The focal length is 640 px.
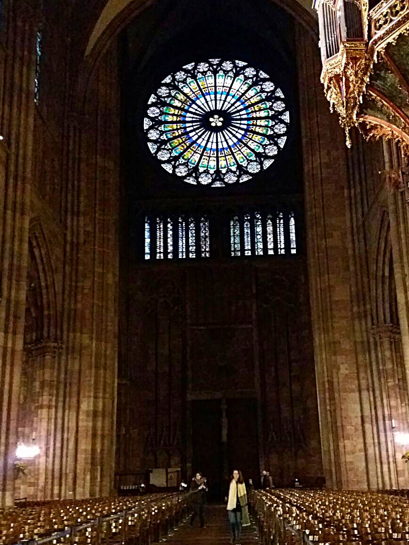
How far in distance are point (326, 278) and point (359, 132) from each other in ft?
17.6

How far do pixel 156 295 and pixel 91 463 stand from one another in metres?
11.8

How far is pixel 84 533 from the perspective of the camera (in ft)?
25.5

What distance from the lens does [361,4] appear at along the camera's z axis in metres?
11.7

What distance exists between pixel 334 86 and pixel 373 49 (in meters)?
1.14

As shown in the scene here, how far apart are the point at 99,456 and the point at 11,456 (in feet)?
19.6

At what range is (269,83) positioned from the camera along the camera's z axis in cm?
3362

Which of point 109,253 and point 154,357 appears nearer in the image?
point 109,253

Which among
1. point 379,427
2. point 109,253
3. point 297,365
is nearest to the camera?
point 379,427

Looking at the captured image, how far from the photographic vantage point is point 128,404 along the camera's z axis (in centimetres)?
2938

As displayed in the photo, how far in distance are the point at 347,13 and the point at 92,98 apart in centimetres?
1521

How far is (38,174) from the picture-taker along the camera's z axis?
805 inches

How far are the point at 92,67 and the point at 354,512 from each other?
20.4m

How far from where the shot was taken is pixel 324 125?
24323 millimetres

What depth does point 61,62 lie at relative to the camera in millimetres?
23495

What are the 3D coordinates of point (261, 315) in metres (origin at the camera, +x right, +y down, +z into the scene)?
(2.78, 2.09, 30.94)

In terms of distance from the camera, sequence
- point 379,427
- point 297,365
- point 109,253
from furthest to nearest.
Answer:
point 297,365, point 109,253, point 379,427

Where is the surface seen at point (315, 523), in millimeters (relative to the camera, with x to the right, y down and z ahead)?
(1282, 2900, 7209)

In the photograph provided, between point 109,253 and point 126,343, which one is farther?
point 126,343

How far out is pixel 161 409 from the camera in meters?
29.5

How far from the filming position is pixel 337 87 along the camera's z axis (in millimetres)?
12332

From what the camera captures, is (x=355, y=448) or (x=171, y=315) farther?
(x=171, y=315)

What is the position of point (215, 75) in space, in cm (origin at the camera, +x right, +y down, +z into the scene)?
(61, -1015, 3362)
